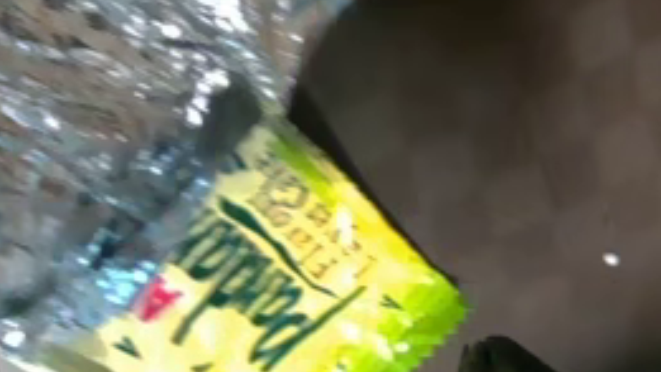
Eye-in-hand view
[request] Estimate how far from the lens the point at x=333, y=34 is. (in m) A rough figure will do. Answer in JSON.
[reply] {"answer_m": 0.14}
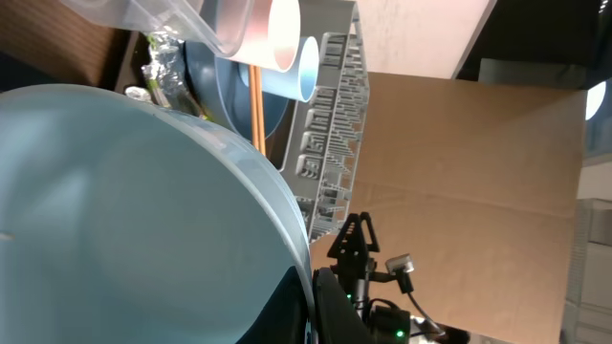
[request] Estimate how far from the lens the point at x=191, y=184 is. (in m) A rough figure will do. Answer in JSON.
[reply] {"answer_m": 0.12}
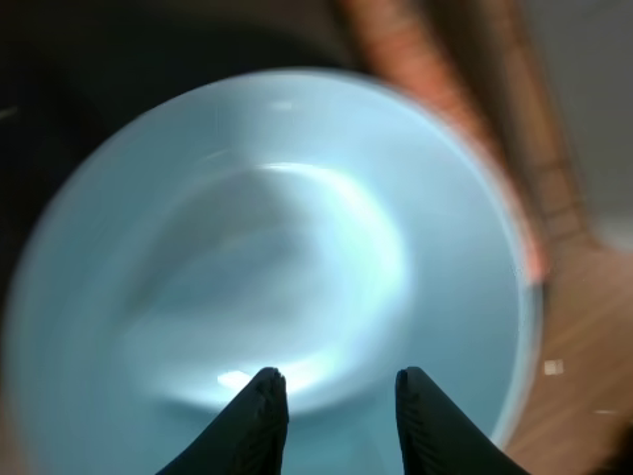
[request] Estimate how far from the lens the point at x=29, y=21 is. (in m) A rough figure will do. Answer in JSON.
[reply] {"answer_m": 0.12}
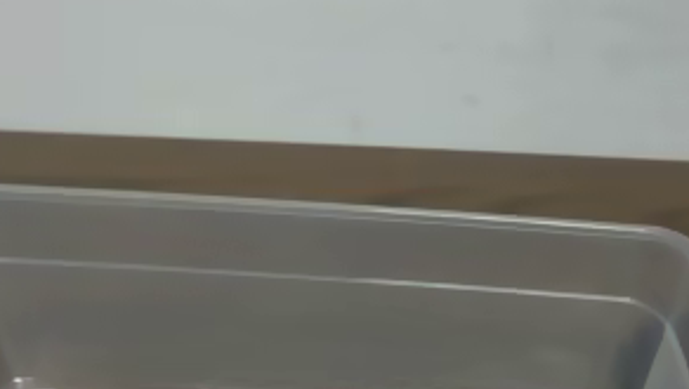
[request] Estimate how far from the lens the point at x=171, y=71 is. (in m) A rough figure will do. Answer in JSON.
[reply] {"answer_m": 0.62}
